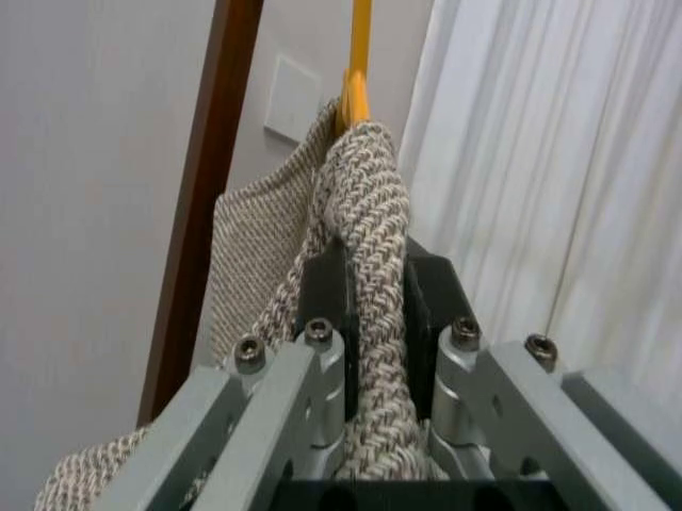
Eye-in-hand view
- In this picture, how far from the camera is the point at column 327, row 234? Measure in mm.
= 140
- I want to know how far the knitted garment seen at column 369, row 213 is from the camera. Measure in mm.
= 123
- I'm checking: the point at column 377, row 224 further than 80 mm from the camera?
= Yes.
